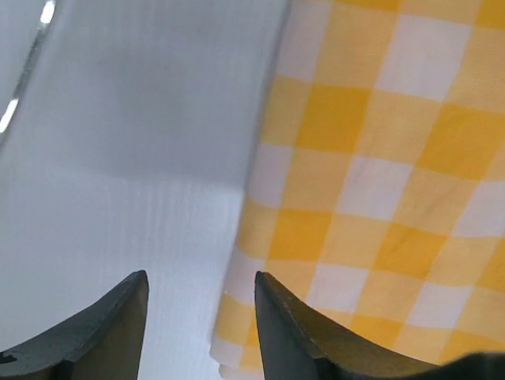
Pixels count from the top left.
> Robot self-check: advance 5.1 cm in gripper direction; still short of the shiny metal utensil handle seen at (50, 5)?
Yes
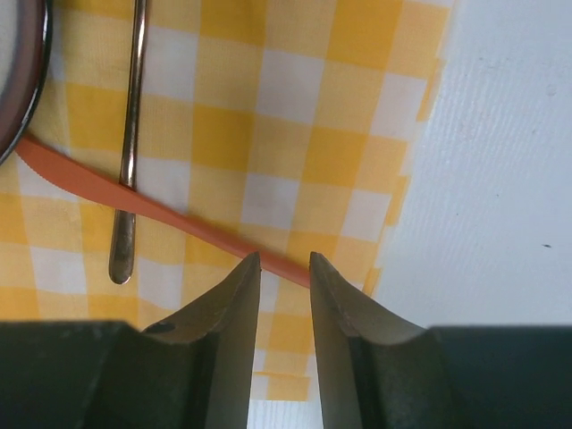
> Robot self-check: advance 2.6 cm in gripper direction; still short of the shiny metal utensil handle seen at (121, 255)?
No
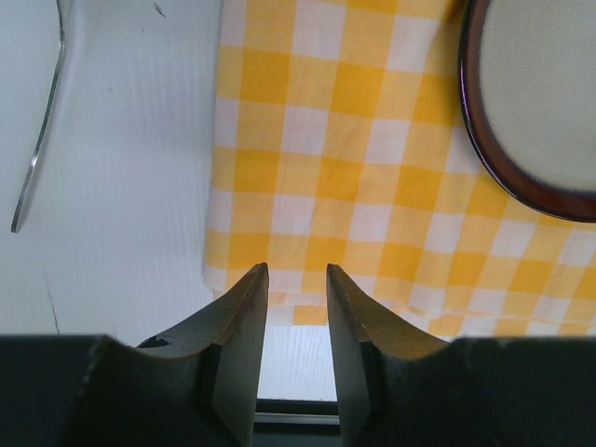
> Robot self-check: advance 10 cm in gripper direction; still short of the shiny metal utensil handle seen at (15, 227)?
No
